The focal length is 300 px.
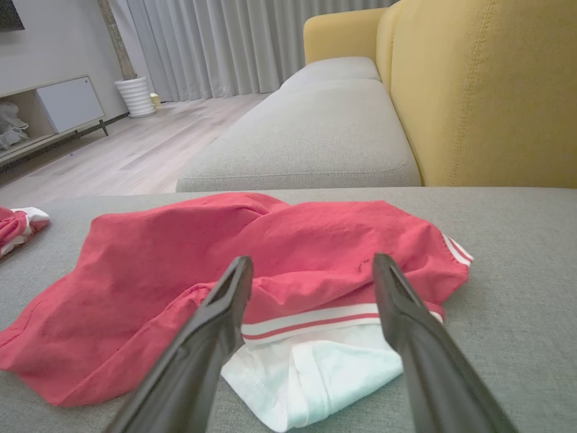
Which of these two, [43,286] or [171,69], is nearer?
[43,286]

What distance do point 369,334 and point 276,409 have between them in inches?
3.21

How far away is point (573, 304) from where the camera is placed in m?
0.212

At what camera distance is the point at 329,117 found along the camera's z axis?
2.798 ft

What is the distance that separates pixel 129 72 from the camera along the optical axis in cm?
329.1

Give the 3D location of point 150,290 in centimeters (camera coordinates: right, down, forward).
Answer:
(-10.4, 5.6, 22.6)

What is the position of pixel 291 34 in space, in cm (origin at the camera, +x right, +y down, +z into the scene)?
(4.3, -201.6, 343.4)

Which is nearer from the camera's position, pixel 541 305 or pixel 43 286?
pixel 541 305

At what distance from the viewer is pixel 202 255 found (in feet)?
0.819

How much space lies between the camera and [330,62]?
2.269m

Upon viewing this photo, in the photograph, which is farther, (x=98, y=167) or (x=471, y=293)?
(x=98, y=167)

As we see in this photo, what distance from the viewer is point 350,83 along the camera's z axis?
1337mm

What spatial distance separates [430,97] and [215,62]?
370.9 centimetres

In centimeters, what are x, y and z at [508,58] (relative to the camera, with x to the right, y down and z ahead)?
(31.5, -22.7, 41.2)

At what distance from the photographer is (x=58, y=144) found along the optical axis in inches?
109.13

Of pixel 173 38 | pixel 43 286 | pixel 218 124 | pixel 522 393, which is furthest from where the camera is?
pixel 173 38

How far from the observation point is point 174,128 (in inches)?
105.80

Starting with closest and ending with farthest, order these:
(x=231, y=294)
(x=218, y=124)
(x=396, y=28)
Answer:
(x=231, y=294)
(x=396, y=28)
(x=218, y=124)

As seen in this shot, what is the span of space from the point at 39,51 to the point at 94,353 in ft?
11.105

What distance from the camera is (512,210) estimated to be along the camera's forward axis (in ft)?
1.119

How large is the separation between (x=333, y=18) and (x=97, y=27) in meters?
2.381

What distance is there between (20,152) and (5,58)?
0.842 metres

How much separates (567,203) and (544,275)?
0.178 m
